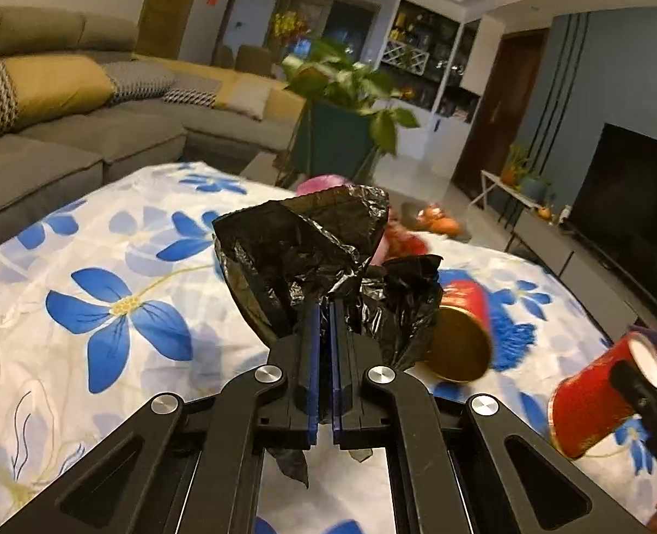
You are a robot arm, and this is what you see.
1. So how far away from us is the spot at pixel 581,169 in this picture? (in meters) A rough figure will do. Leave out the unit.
1.9
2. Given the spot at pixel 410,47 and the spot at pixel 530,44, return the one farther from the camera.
spot at pixel 410,47
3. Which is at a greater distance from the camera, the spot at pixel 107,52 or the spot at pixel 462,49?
spot at pixel 462,49
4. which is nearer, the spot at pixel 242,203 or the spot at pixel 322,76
spot at pixel 242,203
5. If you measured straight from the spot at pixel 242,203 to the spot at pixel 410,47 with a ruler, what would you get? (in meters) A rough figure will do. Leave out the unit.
4.8
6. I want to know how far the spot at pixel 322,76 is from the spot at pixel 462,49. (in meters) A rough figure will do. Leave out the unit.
4.6
